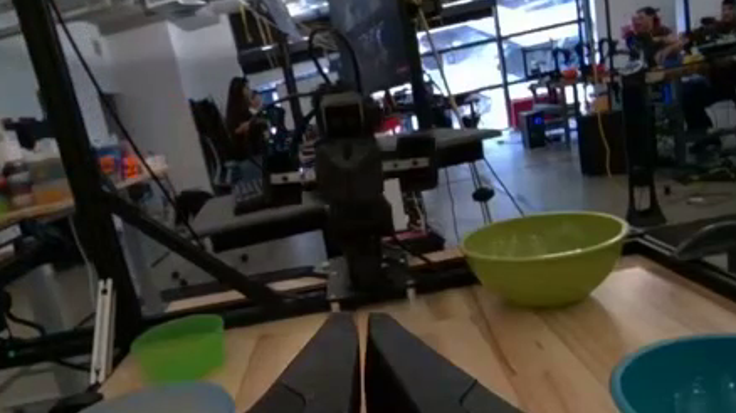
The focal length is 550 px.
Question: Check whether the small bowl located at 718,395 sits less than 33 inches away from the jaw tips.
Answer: yes

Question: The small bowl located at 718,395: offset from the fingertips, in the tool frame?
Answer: right: 10.7 inches, down: 6.8 inches and forward: 8.4 inches

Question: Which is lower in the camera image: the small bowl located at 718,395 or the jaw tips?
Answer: the small bowl located at 718,395

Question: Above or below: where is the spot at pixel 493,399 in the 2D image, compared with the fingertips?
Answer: below

